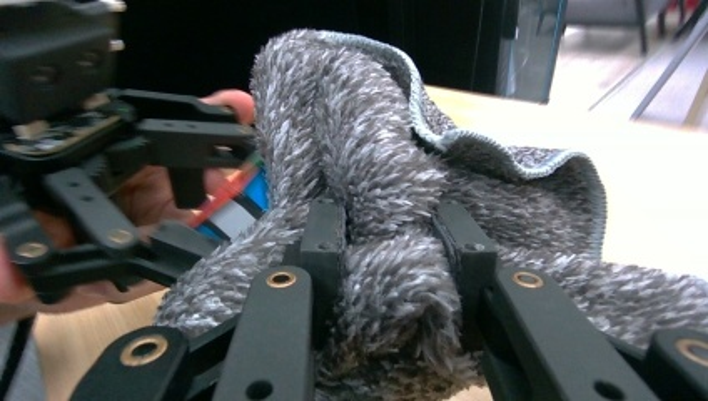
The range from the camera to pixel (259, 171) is 6 inches.
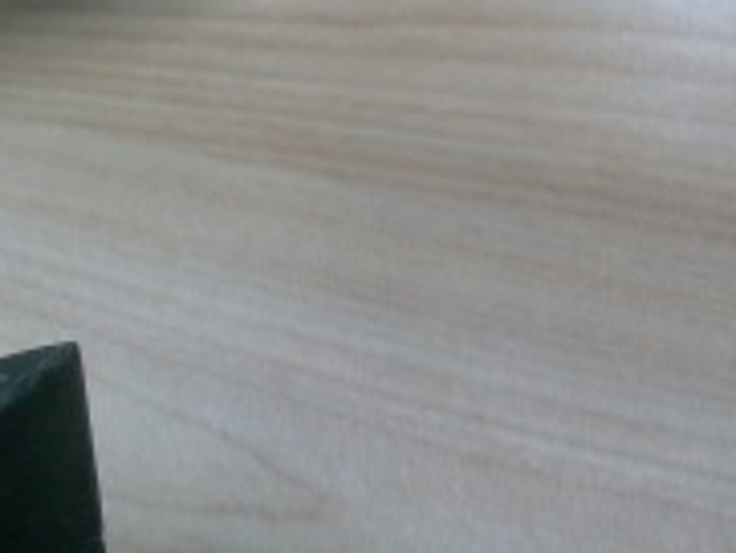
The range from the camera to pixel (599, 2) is 6 inches.
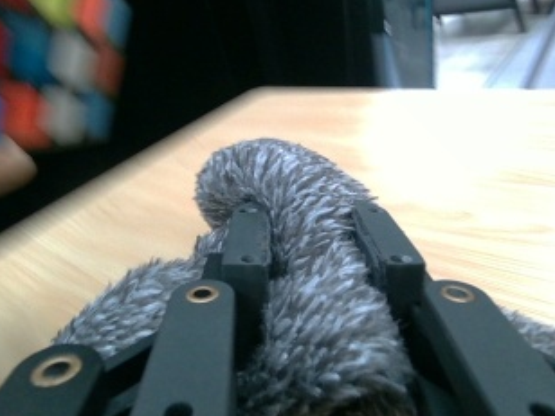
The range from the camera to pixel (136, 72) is 44 inches.
